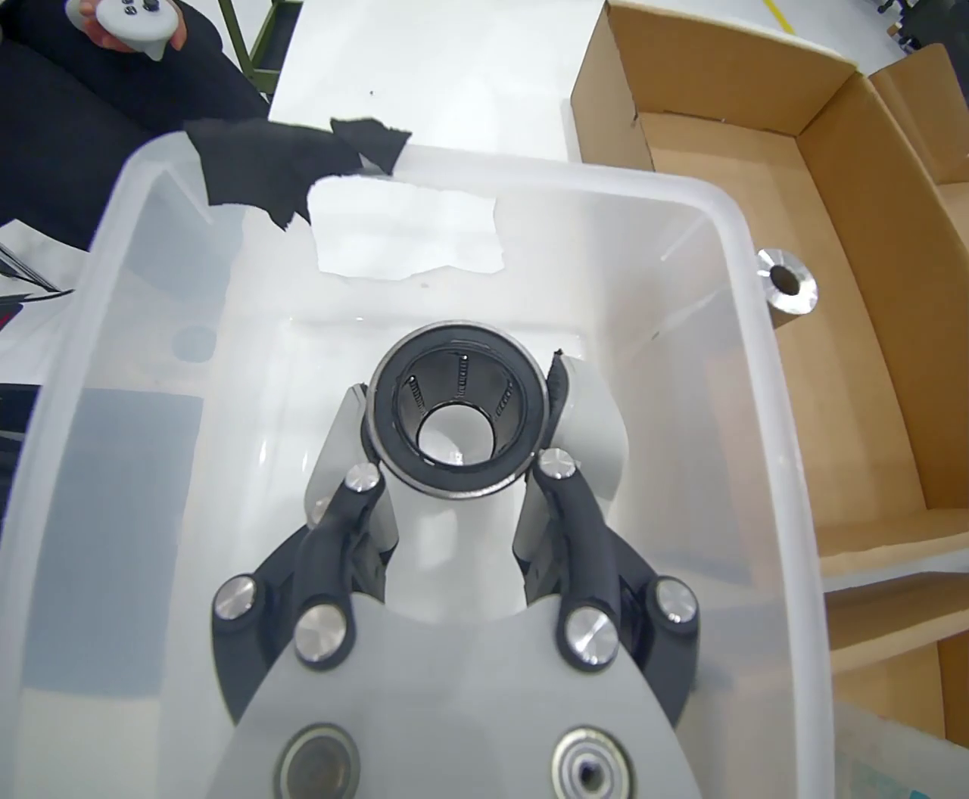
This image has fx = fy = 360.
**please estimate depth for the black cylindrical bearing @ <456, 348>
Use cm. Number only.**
11.3

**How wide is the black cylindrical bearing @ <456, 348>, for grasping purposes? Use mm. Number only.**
51

